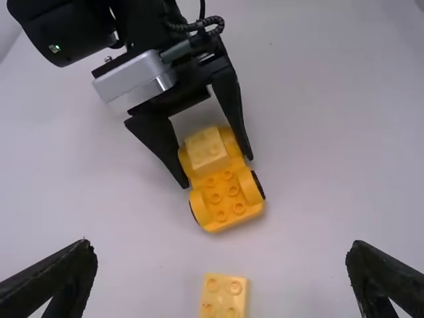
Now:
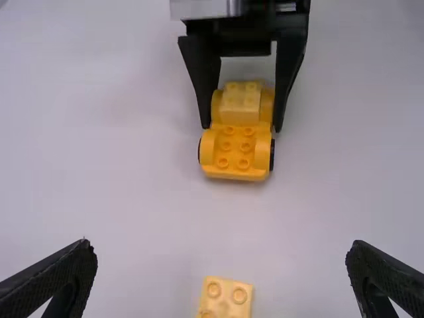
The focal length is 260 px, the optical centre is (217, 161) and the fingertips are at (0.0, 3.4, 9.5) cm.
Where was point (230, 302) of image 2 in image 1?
[227, 294]
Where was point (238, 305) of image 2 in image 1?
[234, 296]
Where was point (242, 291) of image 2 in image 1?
[237, 283]
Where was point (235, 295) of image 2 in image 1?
[231, 287]
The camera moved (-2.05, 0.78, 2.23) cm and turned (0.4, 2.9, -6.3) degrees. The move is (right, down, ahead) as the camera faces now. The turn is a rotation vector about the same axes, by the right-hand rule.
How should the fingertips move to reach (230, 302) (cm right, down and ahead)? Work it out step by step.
Same point in image 1: (227, 294)
Lens distortion: small
Without the rotation = (227, 294) rotated by (-0.4, -2.9, 6.3) degrees = (199, 296)
Disparity in x = 199 - 230 = -31 px
Pixels from centre = 199 - 217 = -18 px
Depth = (focal length * move right - pixels from centre * move ahead) / disparity = (260 * (-2.05) - (-18) * 2.23) / (-31) = (-533 - (-40.14)) / (-31) = -492.86 / (-31) = 15.9 cm
Right of the camera = (x - centre x) * depth / focal length = (230 - 217) * 15.9 / 260 = 0.8 cm
Down from the camera = (y - centre y) * depth / focal length = (302 - 161) * 15.9 / 260 = 8.6 cm
Offset = (right, down, depth) - fingertips = (0.8, 8.6, 15.9) - (0.0, 3.4, 9.5) = (0.8, 5.2, 6.4) cm
Between the fingers? no
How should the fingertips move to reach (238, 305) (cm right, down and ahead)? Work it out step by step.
Same point in image 1: (234, 296)
Lens distortion: small
Without the rotation = (234, 296) rotated by (-0.4, -2.9, 6.3) degrees = (206, 299)
Disparity in x = 206 - 238 = -32 px
Pixels from centre = 206 - 217 = -11 px
Depth = (focal length * move right - pixels from centre * move ahead) / disparity = (260 * (-2.05) - (-11) * 2.23) / (-32) = (-533 - (-24.53)) / (-32) = -508.47 / (-32) = 15.9 cm
Right of the camera = (x - centre x) * depth / focal length = (238 - 217) * 15.9 / 260 = 1.3 cm
Down from the camera = (y - centre y) * depth / focal length = (305 - 161) * 15.9 / 260 = 8.8 cm
Offset = (right, down, depth) - fingertips = (1.3, 8.8, 15.9) - (0.0, 3.4, 9.5) = (1.3, 5.4, 6.4) cm
Between the fingers? no
